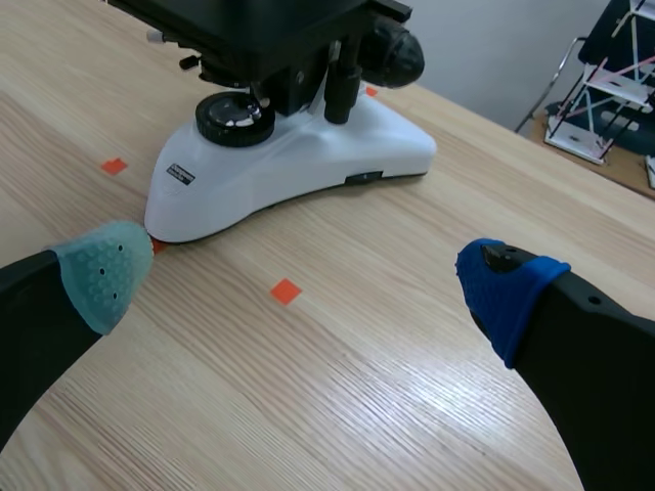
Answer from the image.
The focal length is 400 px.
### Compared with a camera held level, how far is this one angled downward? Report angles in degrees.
51 degrees

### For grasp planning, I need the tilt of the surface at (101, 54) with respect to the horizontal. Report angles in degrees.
0 degrees

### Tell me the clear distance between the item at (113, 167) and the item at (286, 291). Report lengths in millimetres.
198 millimeters

